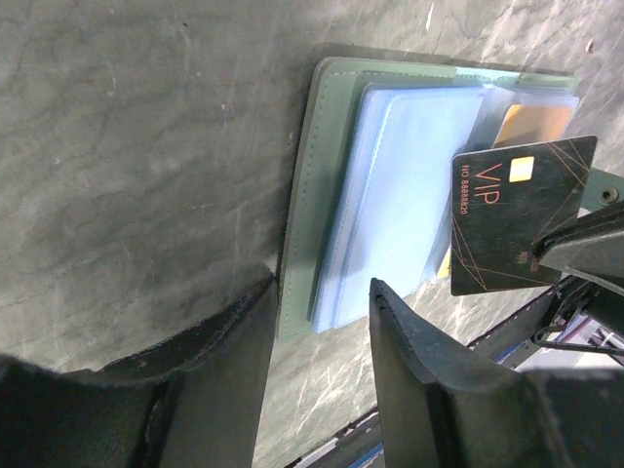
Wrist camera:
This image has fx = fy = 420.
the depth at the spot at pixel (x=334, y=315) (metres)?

0.163 m.

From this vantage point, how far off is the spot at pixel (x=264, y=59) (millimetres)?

106 mm.

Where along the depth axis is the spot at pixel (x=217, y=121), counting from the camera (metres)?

0.108 m.

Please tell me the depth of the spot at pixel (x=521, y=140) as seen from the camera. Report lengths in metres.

0.175 m.

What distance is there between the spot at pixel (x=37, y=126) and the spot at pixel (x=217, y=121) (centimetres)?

3.8 cm.

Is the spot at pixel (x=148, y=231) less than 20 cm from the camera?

Yes.

